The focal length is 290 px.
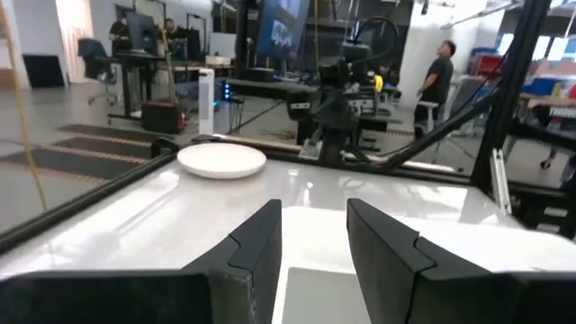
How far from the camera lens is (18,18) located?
4556mm

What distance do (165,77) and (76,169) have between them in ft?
7.652

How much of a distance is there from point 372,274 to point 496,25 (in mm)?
5966

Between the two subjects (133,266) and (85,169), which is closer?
(133,266)

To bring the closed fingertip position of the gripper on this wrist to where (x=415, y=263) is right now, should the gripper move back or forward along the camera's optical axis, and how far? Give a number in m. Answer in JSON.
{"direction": "back", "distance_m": 0.046}

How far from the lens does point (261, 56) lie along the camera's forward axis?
1305mm

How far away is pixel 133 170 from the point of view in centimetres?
58.2

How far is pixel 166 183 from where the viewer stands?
576mm

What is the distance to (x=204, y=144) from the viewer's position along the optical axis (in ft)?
2.460

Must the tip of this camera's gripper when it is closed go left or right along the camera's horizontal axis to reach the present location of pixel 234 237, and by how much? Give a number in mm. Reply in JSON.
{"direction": "left", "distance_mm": 24}

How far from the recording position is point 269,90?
1.310m

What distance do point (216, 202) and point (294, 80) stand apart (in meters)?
1.134

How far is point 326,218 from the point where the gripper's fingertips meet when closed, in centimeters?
31.7

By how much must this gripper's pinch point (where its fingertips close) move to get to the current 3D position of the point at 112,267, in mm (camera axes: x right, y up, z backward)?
(-221, -103, -232)

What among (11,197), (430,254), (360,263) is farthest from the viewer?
(11,197)

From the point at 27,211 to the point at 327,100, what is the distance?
236.3cm

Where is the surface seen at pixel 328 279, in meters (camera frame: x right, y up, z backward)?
(0.046, -0.139, -0.354)

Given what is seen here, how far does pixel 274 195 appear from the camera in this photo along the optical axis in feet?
1.866

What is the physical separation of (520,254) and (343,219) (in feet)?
0.823

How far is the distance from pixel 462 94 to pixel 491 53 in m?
2.197

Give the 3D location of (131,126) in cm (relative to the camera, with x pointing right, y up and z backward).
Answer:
(-224.5, 54.3, -410.3)

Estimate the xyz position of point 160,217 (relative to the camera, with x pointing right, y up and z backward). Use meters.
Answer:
(-0.204, -0.082, -0.456)

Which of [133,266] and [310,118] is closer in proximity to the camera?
[133,266]

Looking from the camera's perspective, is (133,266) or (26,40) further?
(26,40)

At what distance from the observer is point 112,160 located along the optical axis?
9.594 ft

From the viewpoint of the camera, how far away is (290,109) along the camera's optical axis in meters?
0.627

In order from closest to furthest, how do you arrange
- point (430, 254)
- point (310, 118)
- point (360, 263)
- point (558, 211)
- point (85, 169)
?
point (430, 254), point (360, 263), point (310, 118), point (558, 211), point (85, 169)
